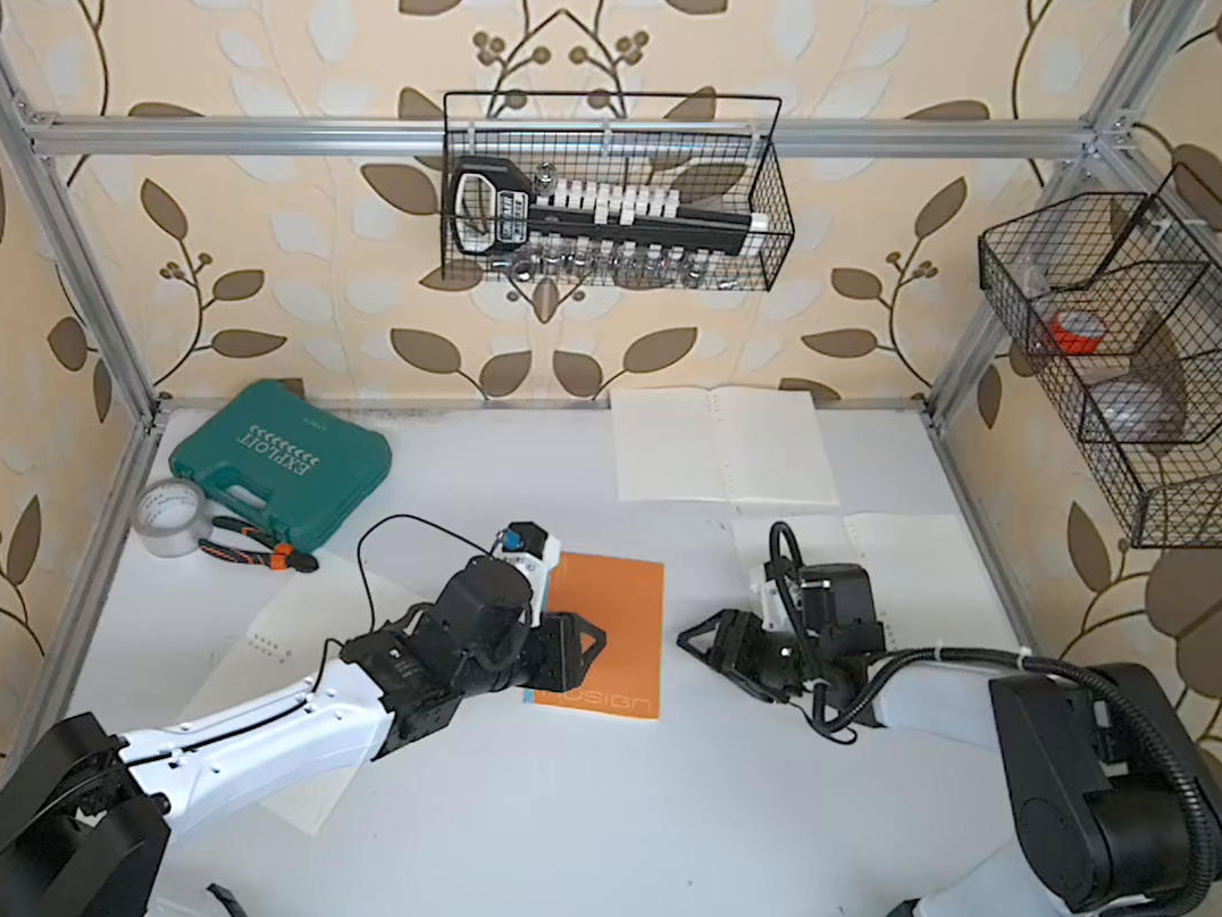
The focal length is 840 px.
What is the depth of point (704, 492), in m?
1.12
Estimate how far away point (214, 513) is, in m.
1.10
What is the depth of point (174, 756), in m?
0.47
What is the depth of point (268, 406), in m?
1.19
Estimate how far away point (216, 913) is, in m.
0.64
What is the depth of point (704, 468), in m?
1.15
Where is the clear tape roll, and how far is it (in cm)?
(173, 516), 110.3 cm
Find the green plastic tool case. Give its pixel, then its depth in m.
(267, 458), 1.106 m
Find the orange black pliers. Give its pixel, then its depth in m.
(278, 557), 1.053 m
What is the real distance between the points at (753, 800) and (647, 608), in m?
0.24
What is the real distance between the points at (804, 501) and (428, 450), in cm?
51.3
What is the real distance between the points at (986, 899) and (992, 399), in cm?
79.3
